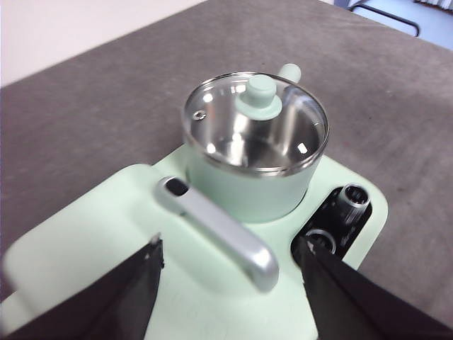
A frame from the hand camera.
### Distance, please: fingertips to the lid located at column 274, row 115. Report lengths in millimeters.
Around 224 millimeters to the lid located at column 274, row 115.

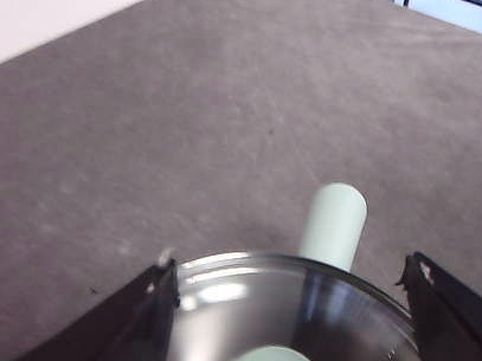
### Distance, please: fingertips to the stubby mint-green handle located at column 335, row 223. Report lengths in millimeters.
Around 170 millimeters to the stubby mint-green handle located at column 335, row 223.

